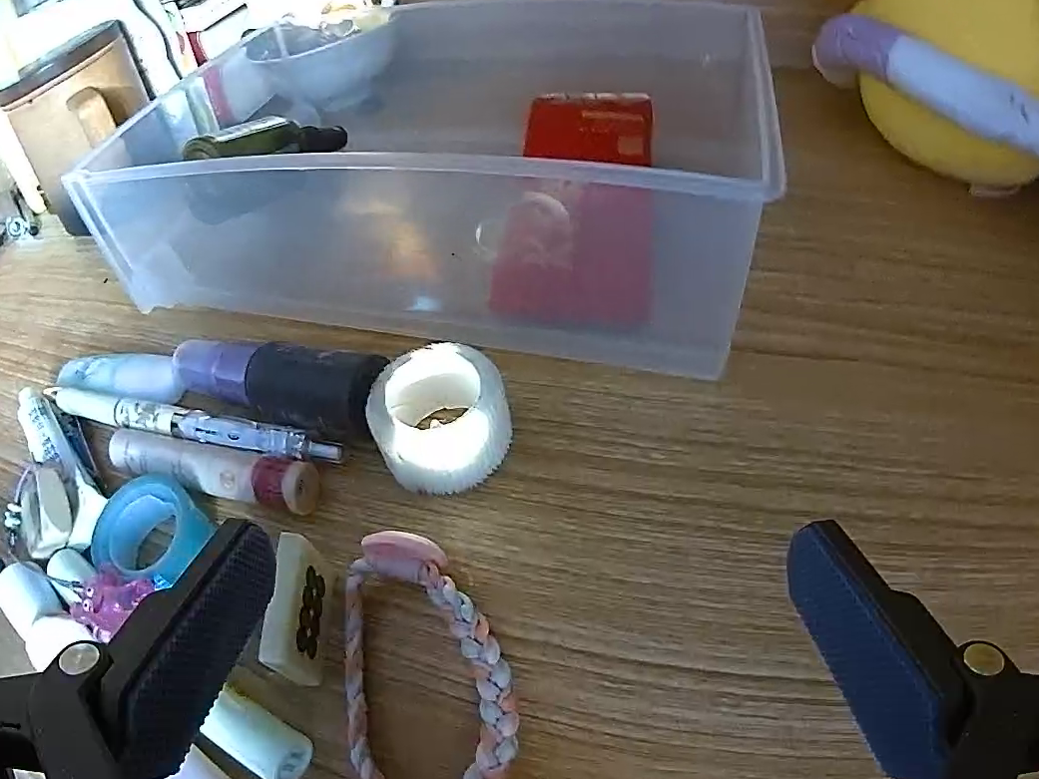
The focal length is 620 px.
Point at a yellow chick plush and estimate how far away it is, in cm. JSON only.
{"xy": [990, 20], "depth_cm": 16.4}
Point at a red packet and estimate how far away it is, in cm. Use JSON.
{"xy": [575, 249], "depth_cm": 16.0}
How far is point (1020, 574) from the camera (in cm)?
12.4
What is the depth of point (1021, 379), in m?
0.167
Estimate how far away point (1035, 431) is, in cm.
15.2
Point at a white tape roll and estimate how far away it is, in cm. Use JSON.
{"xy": [452, 457], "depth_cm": 15.7}
